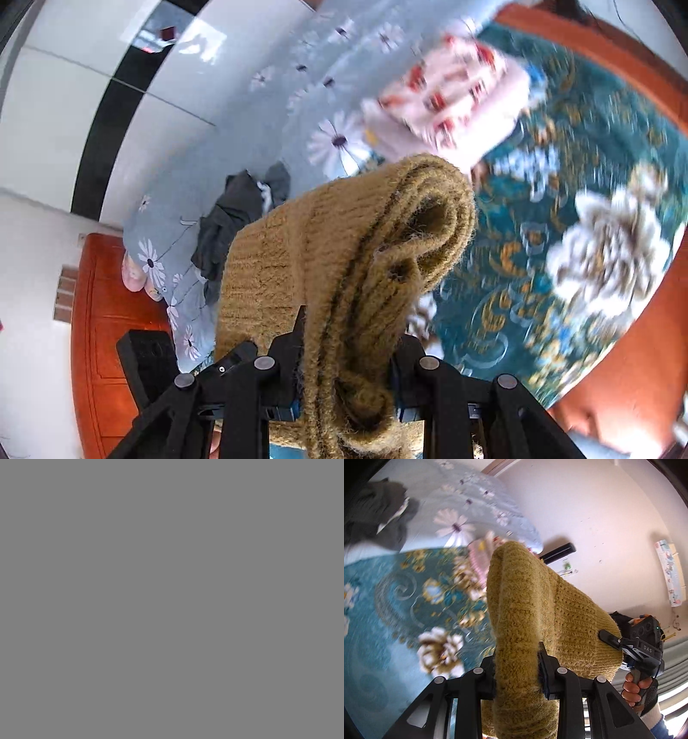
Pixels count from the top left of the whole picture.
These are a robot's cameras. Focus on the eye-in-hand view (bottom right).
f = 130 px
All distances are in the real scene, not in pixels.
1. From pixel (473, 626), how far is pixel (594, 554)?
178.3 centimetres
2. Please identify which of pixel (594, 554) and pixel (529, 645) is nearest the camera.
Pixel (529, 645), by the look of it.
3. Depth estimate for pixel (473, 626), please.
Around 43.8 centimetres.
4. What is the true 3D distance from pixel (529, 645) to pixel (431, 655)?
About 34.7 centimetres.
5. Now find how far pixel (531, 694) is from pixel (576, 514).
roughly 197.1 centimetres
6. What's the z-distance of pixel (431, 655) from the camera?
About 30.2 centimetres from the camera.
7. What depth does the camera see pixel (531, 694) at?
I'd estimate 7.9 centimetres.
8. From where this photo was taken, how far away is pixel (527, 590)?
It's roughly 10.5 centimetres from the lens.
